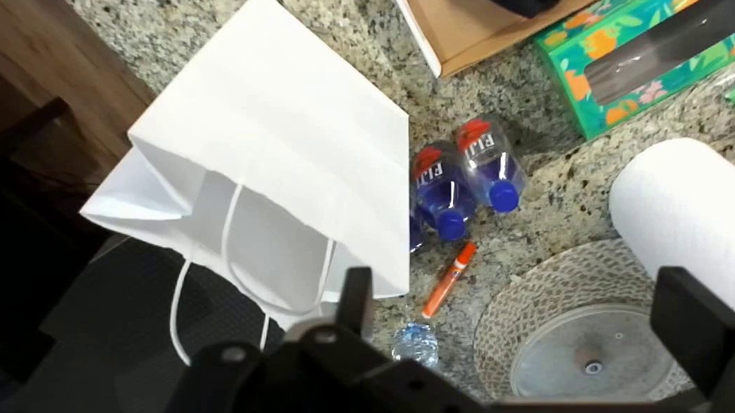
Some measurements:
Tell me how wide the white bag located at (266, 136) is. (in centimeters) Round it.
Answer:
22 cm
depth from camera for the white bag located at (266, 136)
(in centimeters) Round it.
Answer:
41 cm
